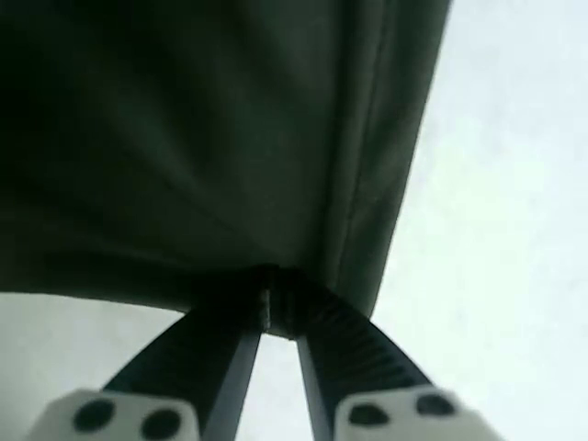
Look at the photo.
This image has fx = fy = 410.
Q1. What is the depth value of the shirt at (x=184, y=157) (cm)?
A1. approximately 11.4 cm

Q2. Calculate the distance from the point at (x=14, y=96) to the shirt at (x=184, y=157). Answer in cm.
A2. approximately 4.5 cm

Q3. Is the point at (x=65, y=272) nearer than 20 cm to the camera or not? (yes/no)
A3. yes

Q4. In this picture, how far from the camera is the point at (x=342, y=96) (cm)?
A4. approximately 10.3 cm

Q5. What's the z-distance of the point at (x=216, y=182) from the camera (cm)?
A5. approximately 11.6 cm

